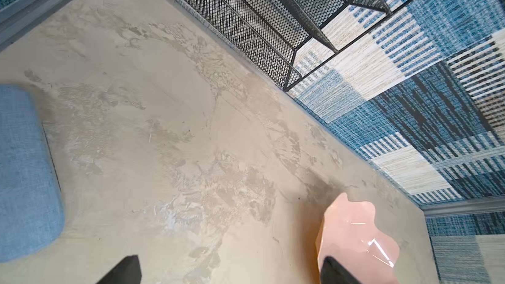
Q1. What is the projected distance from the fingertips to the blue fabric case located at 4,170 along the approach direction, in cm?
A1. It's 9.5 centimetres.

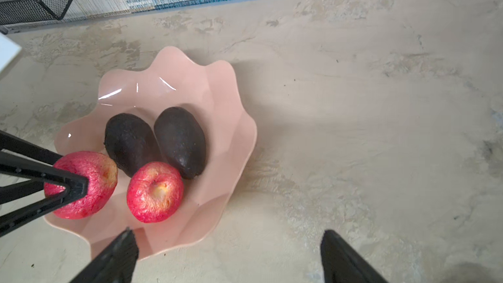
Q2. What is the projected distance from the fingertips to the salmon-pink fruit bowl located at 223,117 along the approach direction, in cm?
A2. It's 19.4 centimetres.

